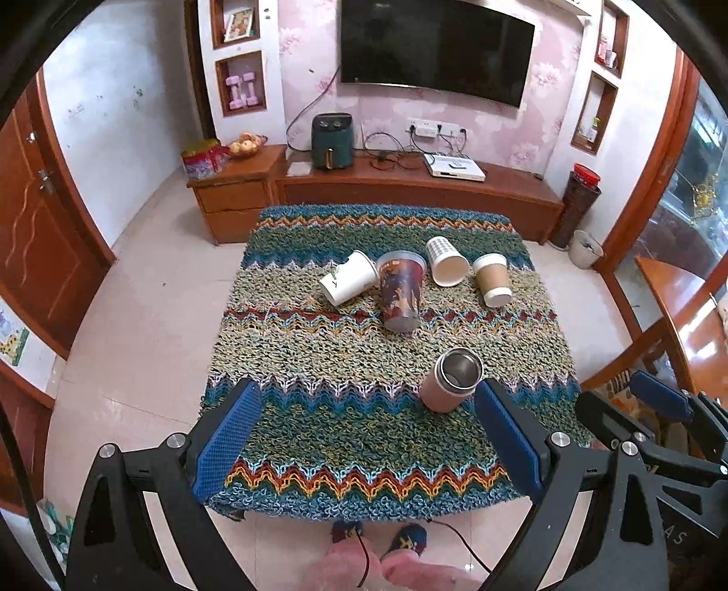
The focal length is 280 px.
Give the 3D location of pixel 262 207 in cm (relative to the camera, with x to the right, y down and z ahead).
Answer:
(-54.6, -51.0, 136.0)

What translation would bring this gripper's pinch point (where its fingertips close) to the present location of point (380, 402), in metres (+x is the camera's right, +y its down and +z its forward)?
(0.022, 0.110, 0.261)

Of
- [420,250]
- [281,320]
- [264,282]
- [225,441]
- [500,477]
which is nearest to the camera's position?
[225,441]

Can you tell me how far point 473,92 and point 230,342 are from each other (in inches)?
67.19

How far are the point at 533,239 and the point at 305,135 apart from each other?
166.0 centimetres

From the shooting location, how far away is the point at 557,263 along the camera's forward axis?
1.563m

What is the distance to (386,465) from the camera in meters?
0.335

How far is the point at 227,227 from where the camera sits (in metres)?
1.449

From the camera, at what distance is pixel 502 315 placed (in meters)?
0.485

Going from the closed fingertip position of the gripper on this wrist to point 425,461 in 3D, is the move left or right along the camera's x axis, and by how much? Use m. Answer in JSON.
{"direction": "right", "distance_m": 0.084}

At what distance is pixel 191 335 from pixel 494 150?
210.1 cm

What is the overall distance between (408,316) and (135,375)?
4.579 feet

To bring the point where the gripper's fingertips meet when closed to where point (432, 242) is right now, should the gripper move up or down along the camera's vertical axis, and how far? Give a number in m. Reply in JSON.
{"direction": "up", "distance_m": 0.157}

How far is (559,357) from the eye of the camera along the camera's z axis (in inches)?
16.95

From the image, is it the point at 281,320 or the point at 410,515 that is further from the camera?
the point at 281,320

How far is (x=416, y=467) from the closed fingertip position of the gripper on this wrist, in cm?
28.7

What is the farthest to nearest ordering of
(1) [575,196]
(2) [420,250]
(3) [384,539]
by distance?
(1) [575,196], (3) [384,539], (2) [420,250]

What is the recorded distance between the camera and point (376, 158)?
149.7 centimetres

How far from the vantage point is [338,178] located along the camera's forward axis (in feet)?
4.427

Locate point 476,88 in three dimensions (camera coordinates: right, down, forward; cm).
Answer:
(63.3, -123.2, 115.3)

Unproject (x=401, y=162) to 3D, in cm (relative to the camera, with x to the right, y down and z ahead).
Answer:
(21.4, -82.6, 148.1)

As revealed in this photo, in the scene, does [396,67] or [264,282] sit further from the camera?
[396,67]

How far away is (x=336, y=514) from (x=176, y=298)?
4.788 feet

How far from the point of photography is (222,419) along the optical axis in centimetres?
8.1

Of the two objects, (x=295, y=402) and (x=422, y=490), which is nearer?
(x=422, y=490)

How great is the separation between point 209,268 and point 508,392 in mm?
1570

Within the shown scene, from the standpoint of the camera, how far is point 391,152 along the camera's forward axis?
1.557 metres
